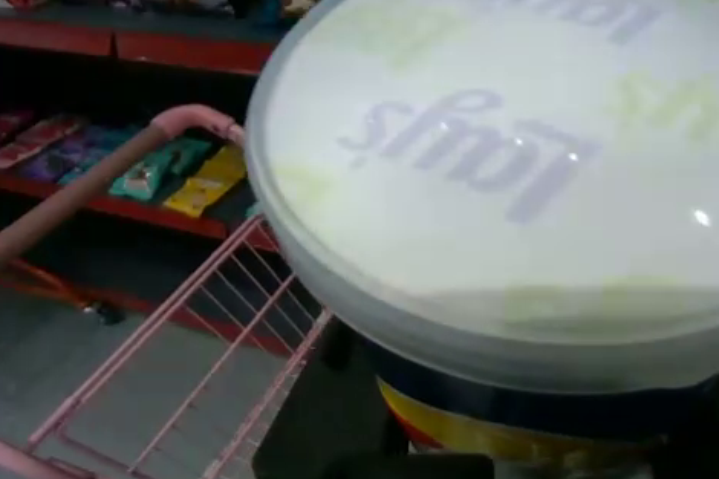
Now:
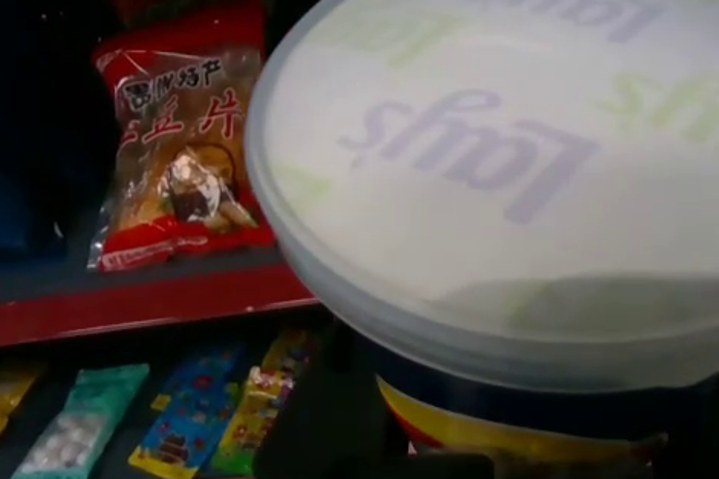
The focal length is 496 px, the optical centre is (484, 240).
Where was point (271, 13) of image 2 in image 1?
out of view
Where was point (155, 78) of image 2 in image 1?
out of view
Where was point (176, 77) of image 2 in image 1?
out of view
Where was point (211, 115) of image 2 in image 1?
out of view
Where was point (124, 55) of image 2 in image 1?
out of view
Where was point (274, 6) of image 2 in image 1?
out of view
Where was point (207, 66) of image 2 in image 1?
out of view
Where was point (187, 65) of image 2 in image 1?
out of view
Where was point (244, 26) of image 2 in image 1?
out of view
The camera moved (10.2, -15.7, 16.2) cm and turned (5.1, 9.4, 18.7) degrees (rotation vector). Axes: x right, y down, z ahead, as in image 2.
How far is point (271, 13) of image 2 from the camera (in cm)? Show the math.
Same point in image 1: out of view, so can't triangulate
Depth ≈ 51.1 cm
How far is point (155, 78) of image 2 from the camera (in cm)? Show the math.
Same point in image 1: out of view, so can't triangulate
Depth ≈ 46.3 cm
